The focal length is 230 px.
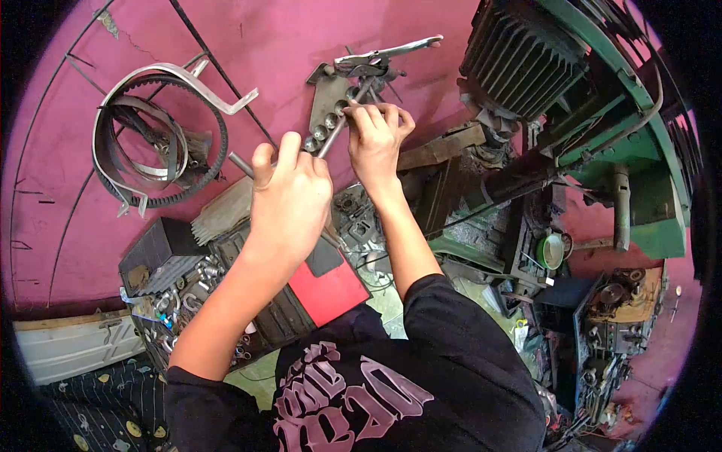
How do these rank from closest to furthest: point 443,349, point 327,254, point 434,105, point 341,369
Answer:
point 443,349 → point 341,369 → point 327,254 → point 434,105

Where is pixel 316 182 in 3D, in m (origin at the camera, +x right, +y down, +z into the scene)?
(-0.037, -0.043, 0.218)

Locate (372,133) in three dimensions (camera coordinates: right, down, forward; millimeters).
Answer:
(24, -128, 301)

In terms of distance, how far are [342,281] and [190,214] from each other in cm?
52.2

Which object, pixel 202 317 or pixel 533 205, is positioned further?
pixel 533 205

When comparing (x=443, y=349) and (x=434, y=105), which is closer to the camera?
(x=443, y=349)

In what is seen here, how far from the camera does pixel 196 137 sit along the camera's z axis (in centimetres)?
35.0

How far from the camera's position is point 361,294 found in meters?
0.633

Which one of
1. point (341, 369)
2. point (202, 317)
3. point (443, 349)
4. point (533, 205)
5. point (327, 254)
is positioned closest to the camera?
point (202, 317)

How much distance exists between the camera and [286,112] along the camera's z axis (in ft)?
1.690

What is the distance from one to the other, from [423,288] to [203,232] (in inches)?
24.79

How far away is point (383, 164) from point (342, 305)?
0.436 m

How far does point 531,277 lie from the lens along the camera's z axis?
730 mm

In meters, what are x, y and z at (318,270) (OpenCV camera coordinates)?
(-0.095, 0.115, 0.603)

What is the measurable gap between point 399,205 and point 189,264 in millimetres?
659

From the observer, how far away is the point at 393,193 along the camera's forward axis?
1.184 feet

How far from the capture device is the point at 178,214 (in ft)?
1.767

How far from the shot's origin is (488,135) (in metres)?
1.528

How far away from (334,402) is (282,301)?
0.405 meters

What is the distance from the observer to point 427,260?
14.68 inches

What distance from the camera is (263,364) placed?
1.349 metres

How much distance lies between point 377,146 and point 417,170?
113.2 cm
